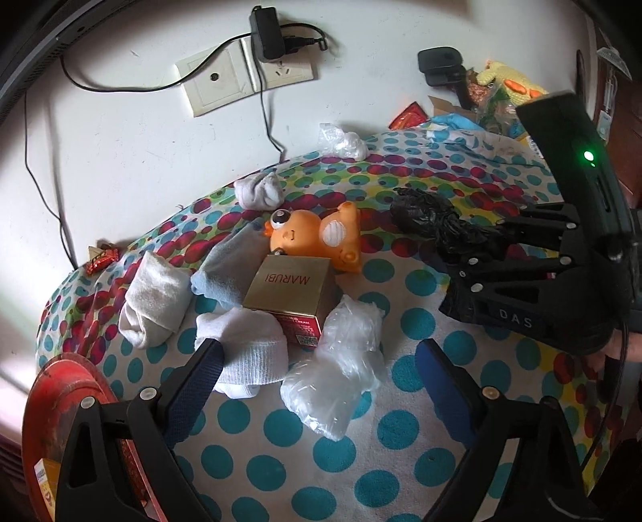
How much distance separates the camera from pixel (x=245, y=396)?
12.3 cm

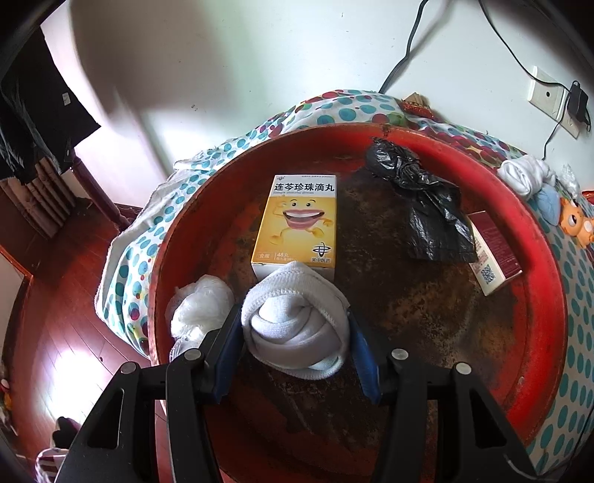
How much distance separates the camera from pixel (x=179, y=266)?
14.7 cm

